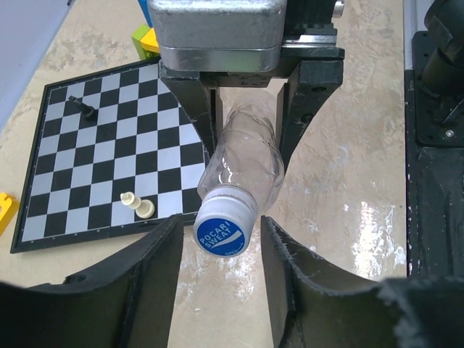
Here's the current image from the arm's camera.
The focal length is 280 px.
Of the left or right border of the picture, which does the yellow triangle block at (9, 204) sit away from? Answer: Right
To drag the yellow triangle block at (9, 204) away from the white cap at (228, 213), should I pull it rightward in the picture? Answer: No
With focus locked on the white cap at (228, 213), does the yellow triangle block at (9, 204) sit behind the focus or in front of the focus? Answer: Behind the focus
